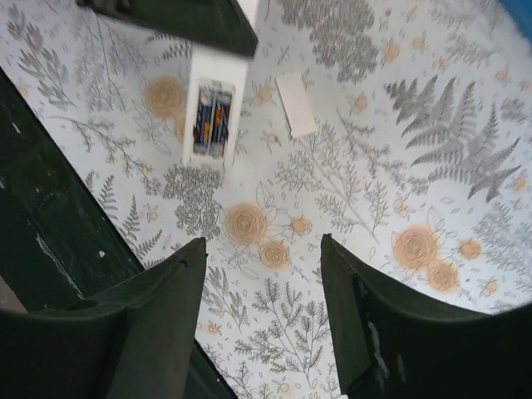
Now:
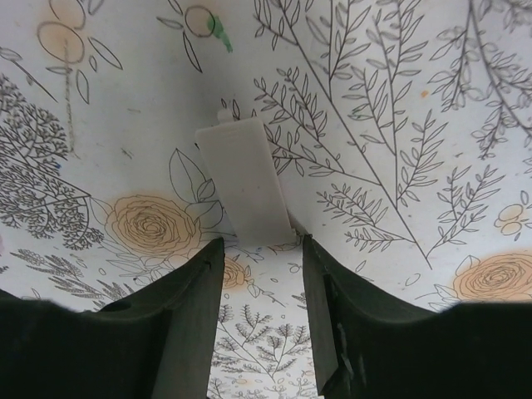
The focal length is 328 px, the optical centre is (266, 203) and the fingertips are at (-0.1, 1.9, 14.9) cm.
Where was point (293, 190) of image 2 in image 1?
[305, 199]
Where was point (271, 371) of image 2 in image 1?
[306, 368]
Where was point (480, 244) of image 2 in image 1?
[394, 224]
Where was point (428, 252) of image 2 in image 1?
[372, 231]
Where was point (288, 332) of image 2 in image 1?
[313, 310]
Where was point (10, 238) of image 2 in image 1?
[175, 235]
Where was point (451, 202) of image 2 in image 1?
[371, 200]
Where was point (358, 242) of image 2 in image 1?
[338, 226]
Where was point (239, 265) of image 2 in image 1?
[283, 247]
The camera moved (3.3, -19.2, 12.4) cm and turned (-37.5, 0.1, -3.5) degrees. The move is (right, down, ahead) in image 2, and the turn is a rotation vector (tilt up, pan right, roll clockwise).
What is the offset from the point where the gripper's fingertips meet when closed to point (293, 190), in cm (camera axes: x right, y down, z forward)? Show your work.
Same point in image 1: (305, 199)
Lens distortion: small
Corrected for the turn = (305, 199) rotated by (37.5, -0.1, 3.5) degrees = (323, -51)
Parallax in y = -51 - 190 = -241 px
Pixels from centre = -51 - 203 = -254 px
Depth = (focal length · move down - pixels from centre · move ahead) / parallax = (328 · (-19.2) - (-254) · 12.4) / (-241) = (-6297.6 - (-3149.6)) / (-241) = -3148 / (-241) = 13.1 cm
Right of the camera = (x - centre x) · depth / focal length = (293 - 266) · 13.1 / 328 = 1.1 cm
Down from the camera = (y - centre y) · depth / focal length = (190 - 203) · 13.1 / 328 = -0.5 cm
From the fingertips = (right, down, depth) - fingertips = (1.1, -0.5, 13.1) - (-0.1, 1.9, 14.9) = (1.2, -2.4, -1.8) cm
Is that point where the fingertips would close? no
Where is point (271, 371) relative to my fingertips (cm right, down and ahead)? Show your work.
Same point in image 1: (306, 368)
Lens distortion: small
Corrected for the turn = (306, 368) rotated by (37.5, -0.1, 3.5) degrees = (299, 142)
Parallax in y = 142 - 371 = -229 px
Pixels from centre = 142 - 203 = -61 px
Depth = (focal length · move down - pixels from centre · move ahead) / parallax = (328 · (-19.2) - (-61) · 12.4) / (-229) = (-6297.6 - (-756.4)) / (-229) = -5541.2 / (-229) = 24.2 cm
Right of the camera ≈ 0.4 cm
Down from the camera ≈ 12.6 cm
From the fingertips = (right, down, depth) - fingertips = (0.4, 12.6, 24.2) - (-0.1, 1.9, 14.9) = (0.5, 10.7, 9.3) cm
Is that point where the fingertips would close? no
